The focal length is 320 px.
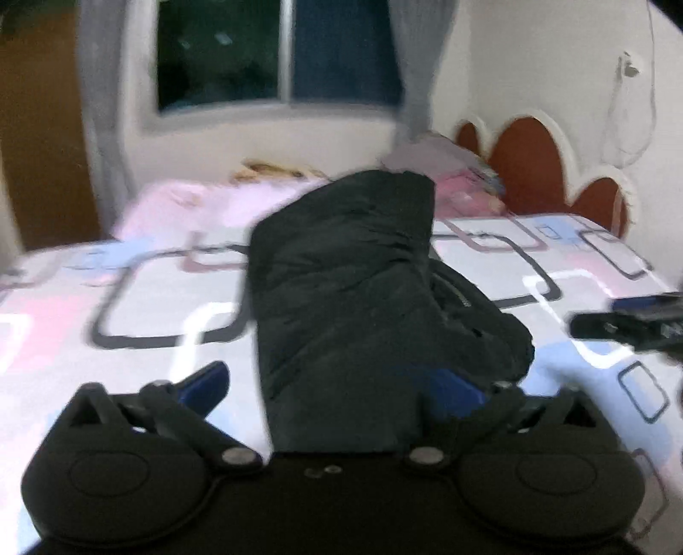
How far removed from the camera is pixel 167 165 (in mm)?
1591

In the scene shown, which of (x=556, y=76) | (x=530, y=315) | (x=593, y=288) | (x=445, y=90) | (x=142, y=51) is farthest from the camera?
(x=445, y=90)

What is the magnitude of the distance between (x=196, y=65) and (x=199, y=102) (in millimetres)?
241

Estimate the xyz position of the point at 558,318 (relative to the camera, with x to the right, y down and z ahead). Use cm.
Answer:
(34.8, 4.3, 41.0)

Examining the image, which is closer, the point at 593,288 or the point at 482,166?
the point at 593,288

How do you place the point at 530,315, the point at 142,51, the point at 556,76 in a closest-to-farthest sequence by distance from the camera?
the point at 530,315 → the point at 556,76 → the point at 142,51

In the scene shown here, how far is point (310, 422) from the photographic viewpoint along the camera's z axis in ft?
0.57

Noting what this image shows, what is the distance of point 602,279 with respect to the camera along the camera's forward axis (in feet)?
1.69

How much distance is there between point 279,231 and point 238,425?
191 millimetres

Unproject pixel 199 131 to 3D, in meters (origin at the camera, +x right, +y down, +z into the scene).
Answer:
(-0.795, -0.928, 1.570)

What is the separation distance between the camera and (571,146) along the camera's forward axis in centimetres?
110.5

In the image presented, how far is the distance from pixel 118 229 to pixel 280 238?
1.05 meters

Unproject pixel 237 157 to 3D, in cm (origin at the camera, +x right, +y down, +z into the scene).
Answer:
(-58.0, -78.8, 170.8)

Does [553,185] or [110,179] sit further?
[110,179]

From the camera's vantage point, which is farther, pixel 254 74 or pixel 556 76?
pixel 254 74

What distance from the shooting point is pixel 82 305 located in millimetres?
352

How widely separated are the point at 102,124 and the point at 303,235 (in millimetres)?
1739

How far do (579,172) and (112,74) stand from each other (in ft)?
7.77

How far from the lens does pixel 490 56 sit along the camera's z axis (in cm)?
142.3

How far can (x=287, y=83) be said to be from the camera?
1.59 meters

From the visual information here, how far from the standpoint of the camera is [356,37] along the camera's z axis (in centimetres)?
148.9

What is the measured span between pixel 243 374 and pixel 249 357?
2.3 cm

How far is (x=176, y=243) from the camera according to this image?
1.686 ft
